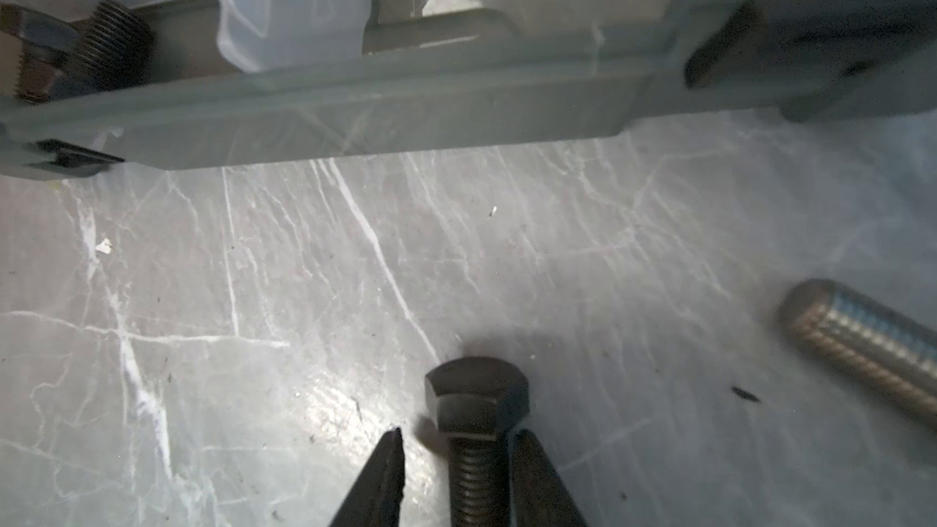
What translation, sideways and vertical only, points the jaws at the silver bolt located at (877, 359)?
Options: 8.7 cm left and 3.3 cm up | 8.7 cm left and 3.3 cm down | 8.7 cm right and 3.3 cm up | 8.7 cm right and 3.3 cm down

8.7 cm right and 3.3 cm up

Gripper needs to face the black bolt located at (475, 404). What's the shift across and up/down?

0.5 cm right and 1.9 cm up

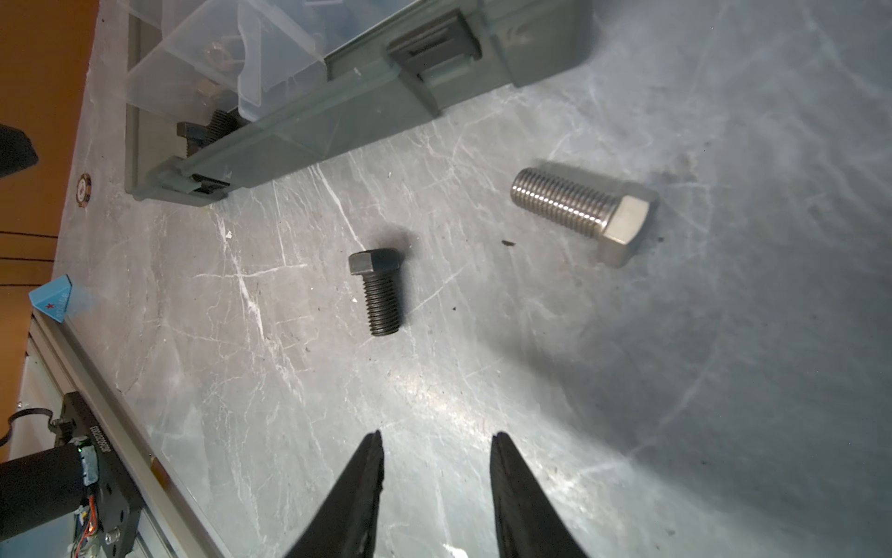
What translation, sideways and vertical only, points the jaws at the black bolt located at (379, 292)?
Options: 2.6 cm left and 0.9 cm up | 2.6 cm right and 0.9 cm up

2.6 cm left and 0.9 cm up

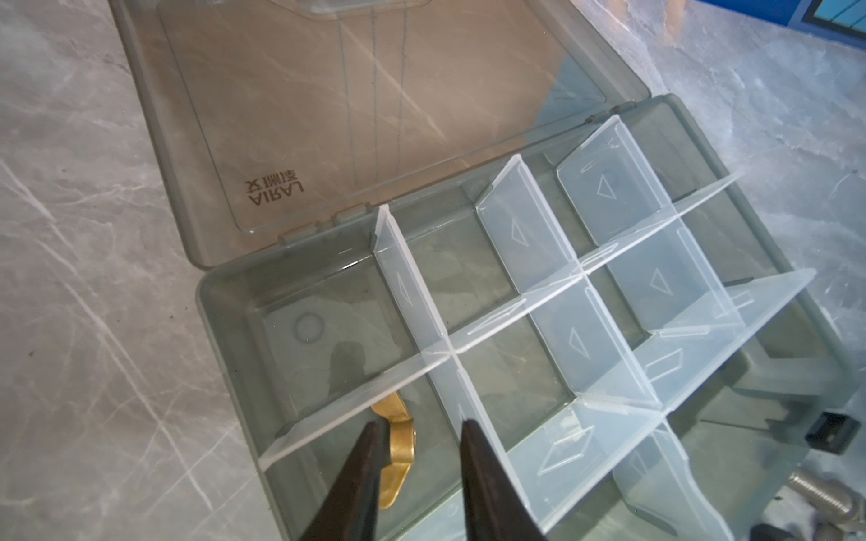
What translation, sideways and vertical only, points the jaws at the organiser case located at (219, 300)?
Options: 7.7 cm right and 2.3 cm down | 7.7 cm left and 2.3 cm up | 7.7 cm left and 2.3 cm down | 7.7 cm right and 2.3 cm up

7.7 cm left and 2.3 cm up

